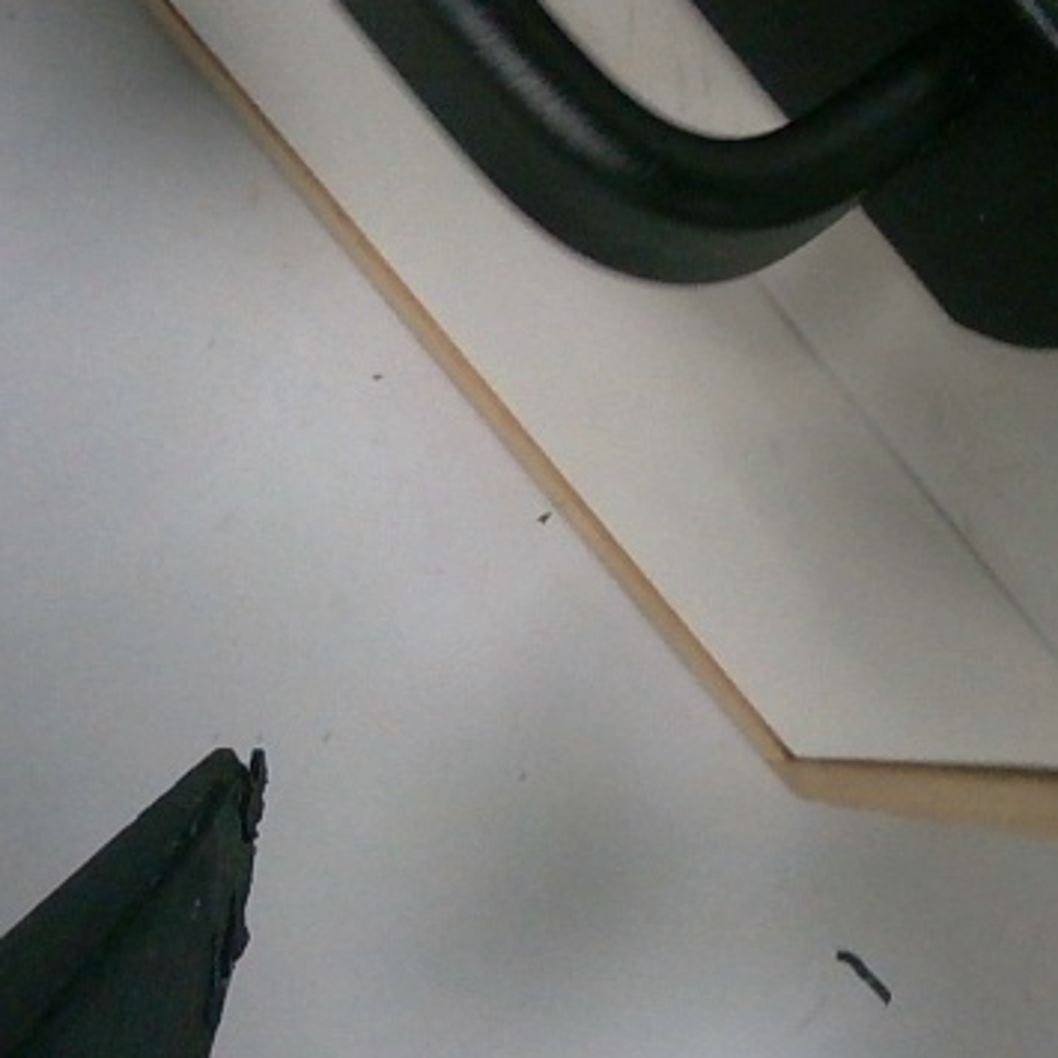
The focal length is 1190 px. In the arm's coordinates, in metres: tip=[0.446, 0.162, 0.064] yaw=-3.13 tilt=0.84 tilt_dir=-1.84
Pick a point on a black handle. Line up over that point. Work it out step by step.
Black handle: pixel (657, 198)
Going straight down, the gripper lands at: (413, 791)
Error right in the picture ≈ -0.014 m (as if seen from straight overhead; perspective puts the point's pixel right of the landing spot)
Error up in the picture ≈ 0.035 m
Picture right, in the arm's axes = (cos(yaw), sin(yaw)) = (cos(-3.13), sin(-3.13)) = (-1.000, -0.012)
Picture up, in the arm's axes = (-sin(yaw), cos(yaw)) = (0.012, -1.000)
Move = error right * picture right + error up * picture up = -0.014 * (-1.000, -0.012) + 0.035 * (0.012, -1.000) = (0.014, -0.035) m
Goal = tip + move = (0.446, 0.162) + (0.014, -0.035) = (0.460, 0.127) m
Length of the move = sqrt(0.014^2 + (-0.035)^2) = 0.038 m
Lined up before moving (within 0.02 m)? 0.038 >= 0.02, so no
